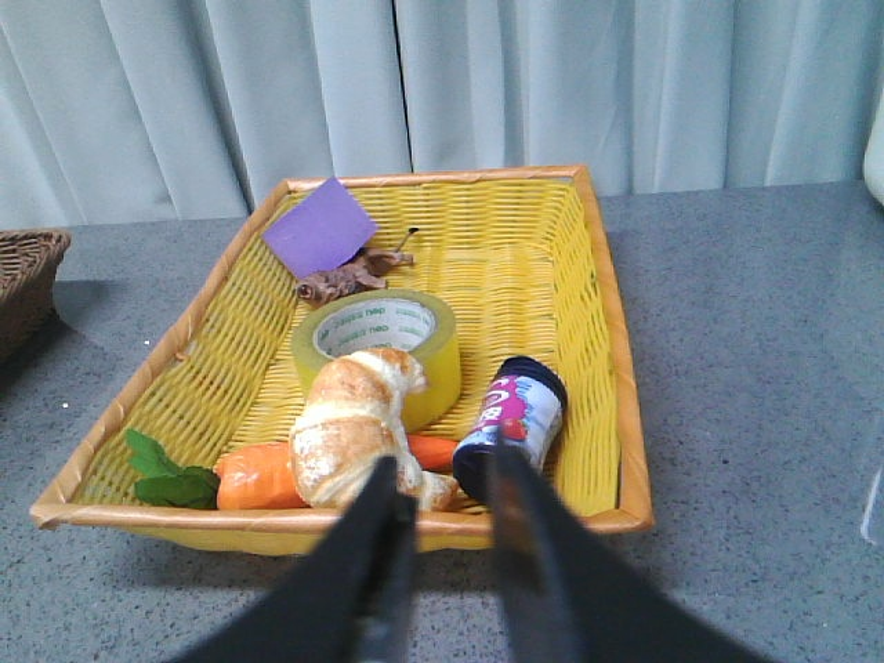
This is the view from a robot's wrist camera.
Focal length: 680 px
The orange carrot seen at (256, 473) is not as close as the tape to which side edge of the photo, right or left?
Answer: Right
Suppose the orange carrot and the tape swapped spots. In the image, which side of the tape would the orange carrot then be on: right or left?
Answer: Right
